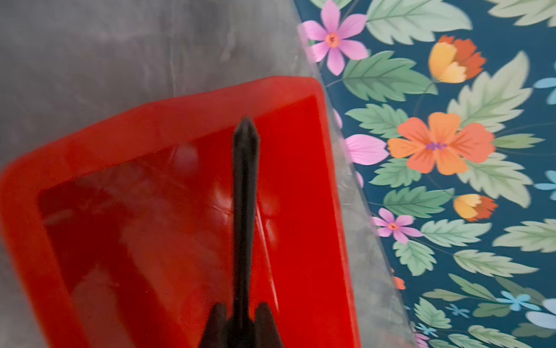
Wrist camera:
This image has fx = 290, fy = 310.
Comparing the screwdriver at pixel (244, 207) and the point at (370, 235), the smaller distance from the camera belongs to the screwdriver at pixel (244, 207).
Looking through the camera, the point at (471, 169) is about 285 millimetres away.
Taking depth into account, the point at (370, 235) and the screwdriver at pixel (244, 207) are 328 millimetres apart.
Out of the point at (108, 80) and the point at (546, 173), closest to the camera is the point at (108, 80).
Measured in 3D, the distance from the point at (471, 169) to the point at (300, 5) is 210 millimetres.
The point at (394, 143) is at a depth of 299 millimetres.
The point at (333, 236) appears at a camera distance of 172 millimetres.
